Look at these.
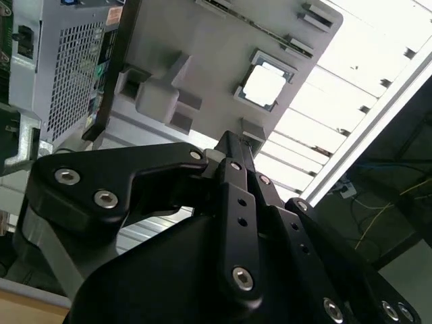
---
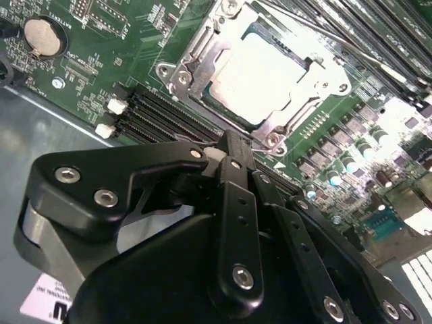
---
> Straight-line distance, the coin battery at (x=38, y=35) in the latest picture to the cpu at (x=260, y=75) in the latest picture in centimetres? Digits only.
12.9
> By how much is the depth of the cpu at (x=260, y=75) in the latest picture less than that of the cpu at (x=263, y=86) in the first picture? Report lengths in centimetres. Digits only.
17.3
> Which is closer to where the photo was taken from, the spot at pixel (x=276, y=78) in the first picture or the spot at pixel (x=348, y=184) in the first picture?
spot at pixel (x=276, y=78) in the first picture
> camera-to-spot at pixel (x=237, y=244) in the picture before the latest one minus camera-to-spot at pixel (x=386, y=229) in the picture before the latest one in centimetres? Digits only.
-147.1
